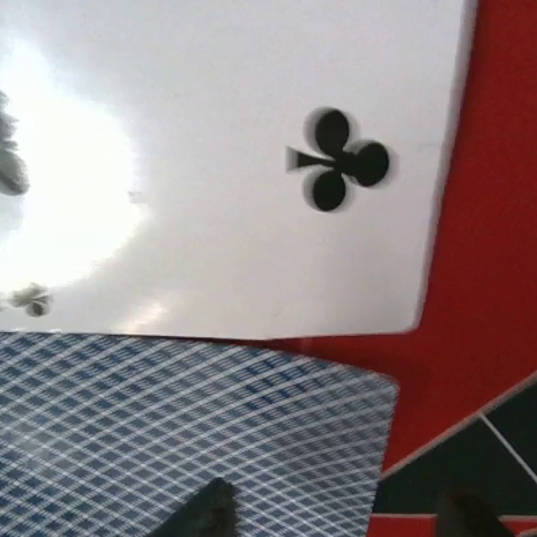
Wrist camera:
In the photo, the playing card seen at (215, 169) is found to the left of the gripper.
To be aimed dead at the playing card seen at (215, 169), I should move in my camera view up.
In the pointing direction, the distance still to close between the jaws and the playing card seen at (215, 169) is 1.4 centimetres.
